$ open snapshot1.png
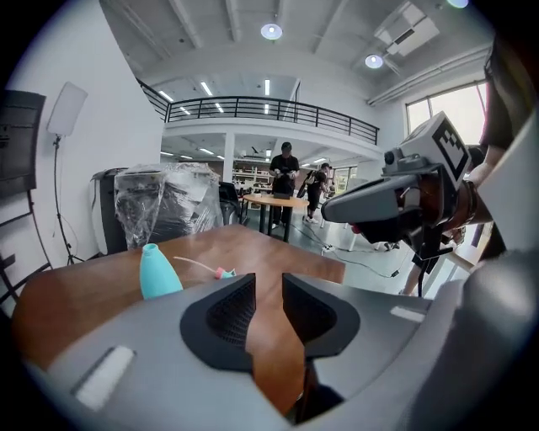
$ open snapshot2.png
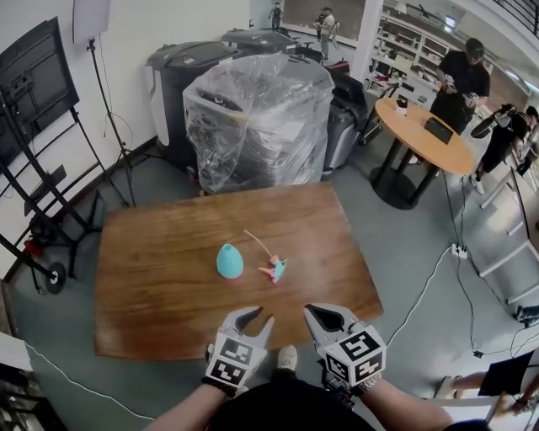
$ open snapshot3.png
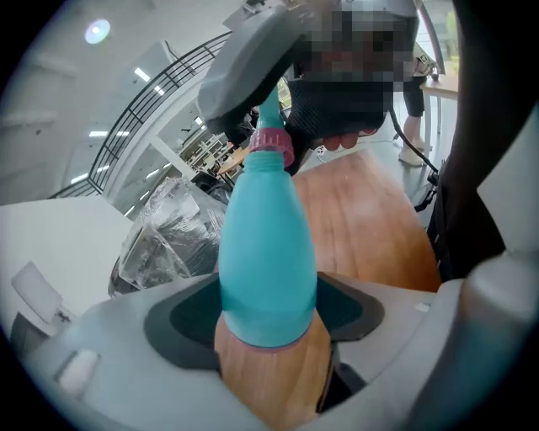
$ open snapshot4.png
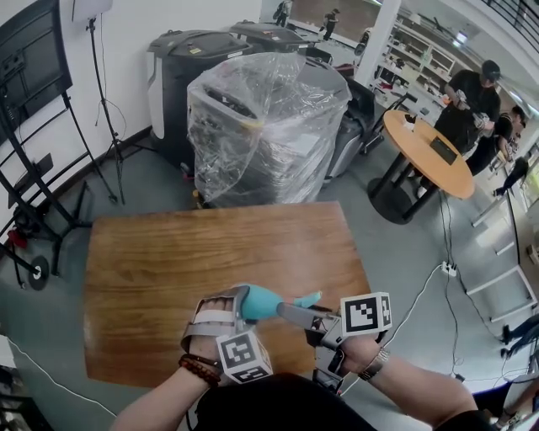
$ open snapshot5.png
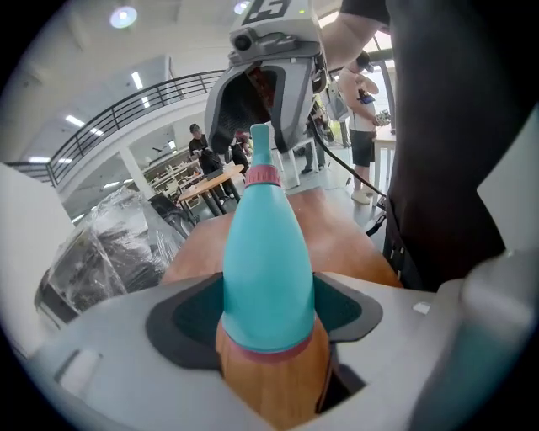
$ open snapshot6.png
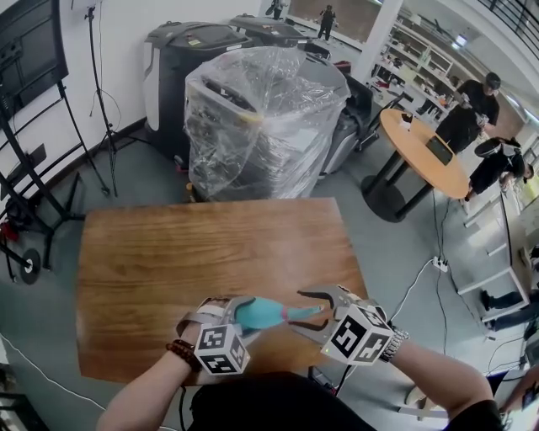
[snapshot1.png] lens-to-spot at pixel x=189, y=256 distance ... 0.4 m
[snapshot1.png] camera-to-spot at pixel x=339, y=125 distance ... 3.3 m
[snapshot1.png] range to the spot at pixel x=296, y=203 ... 1.6 m
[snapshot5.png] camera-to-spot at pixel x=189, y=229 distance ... 1.2 m
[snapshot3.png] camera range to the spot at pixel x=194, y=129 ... 3.0 m
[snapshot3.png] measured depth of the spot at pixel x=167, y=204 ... 0.4 m
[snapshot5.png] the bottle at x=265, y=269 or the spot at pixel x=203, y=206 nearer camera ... The bottle at x=265, y=269
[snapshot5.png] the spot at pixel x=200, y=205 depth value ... 3.1 m
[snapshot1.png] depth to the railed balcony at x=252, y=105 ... 3.1 m
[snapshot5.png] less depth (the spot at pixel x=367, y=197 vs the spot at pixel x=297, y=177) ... The spot at pixel x=367, y=197
